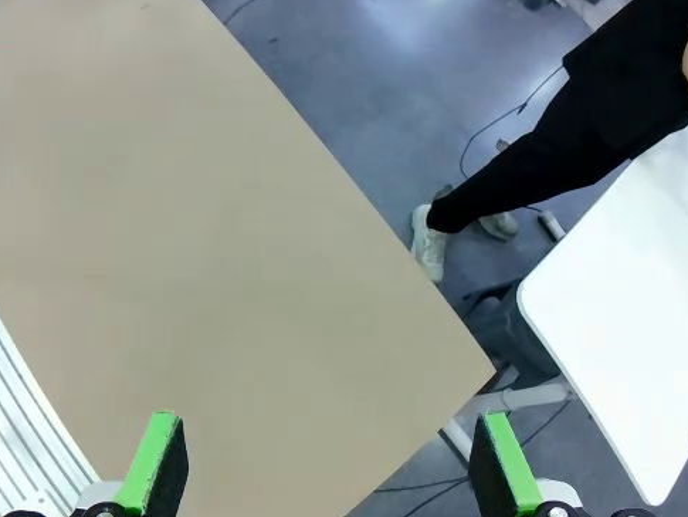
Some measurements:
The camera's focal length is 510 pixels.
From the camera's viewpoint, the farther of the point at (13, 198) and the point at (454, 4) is the point at (454, 4).
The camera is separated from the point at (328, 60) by 7.0ft.
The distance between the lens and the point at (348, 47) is 7.2ft.
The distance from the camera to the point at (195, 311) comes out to 2.4ft.
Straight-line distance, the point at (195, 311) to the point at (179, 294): 0.1ft.
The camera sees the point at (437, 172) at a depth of 6.8ft.
